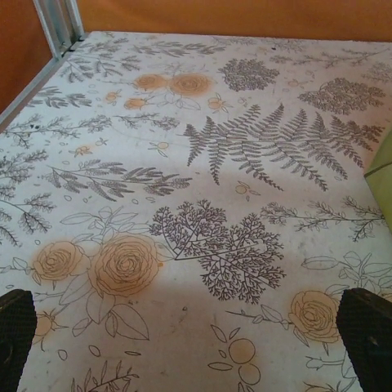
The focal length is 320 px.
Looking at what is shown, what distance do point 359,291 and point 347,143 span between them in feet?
0.606

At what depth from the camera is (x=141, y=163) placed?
0.237m

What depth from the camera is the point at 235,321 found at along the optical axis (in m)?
0.161

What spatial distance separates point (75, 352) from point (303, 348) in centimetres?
10.9

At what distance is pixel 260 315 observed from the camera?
162 mm

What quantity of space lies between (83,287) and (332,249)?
0.468 ft

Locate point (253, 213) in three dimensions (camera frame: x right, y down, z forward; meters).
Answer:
(0.036, 0.011, 0.205)

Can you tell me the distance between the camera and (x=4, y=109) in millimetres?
351

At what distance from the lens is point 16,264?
183 millimetres

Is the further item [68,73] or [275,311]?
[68,73]

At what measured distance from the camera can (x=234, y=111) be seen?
0.277 meters

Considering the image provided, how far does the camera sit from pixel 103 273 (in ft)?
0.587

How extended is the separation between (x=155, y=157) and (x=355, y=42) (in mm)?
272

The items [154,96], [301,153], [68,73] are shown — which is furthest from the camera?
[68,73]

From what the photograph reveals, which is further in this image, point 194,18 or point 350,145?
point 194,18

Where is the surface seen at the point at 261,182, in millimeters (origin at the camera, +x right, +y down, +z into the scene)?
(45, -9, 222)

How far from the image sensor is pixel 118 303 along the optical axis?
0.548 ft
